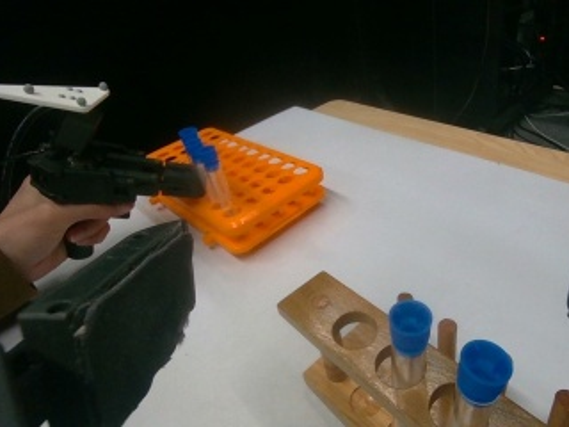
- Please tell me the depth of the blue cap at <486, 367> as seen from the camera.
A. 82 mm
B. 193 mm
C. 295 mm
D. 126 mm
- D
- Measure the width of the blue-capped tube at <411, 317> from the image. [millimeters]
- 13 mm.
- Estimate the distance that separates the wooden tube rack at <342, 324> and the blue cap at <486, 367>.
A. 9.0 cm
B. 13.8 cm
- A
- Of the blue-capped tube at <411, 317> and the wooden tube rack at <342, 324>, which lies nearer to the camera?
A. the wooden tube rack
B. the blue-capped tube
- B
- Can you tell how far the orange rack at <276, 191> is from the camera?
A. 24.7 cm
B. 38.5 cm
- B
